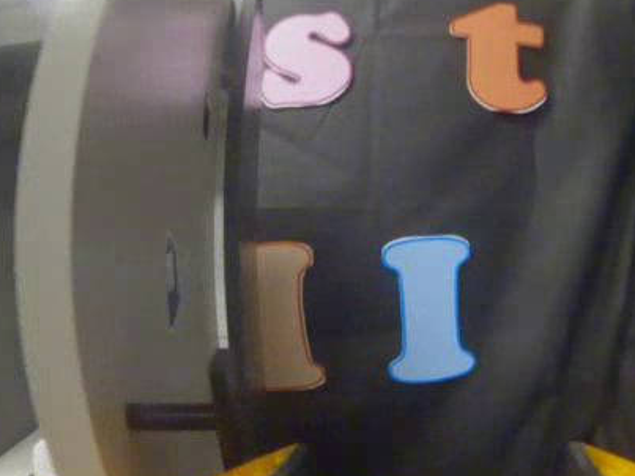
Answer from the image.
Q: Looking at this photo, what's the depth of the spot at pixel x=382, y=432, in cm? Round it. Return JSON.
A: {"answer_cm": 97}
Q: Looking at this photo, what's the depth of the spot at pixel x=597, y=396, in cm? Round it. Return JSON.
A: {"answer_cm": 90}
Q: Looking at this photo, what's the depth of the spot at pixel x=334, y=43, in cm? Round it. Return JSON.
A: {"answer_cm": 98}
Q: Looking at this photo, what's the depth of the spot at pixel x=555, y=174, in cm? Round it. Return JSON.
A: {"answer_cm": 92}
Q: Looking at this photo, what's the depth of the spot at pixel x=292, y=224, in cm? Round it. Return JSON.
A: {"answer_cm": 99}
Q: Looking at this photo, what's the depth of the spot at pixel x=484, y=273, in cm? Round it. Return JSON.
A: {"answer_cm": 94}
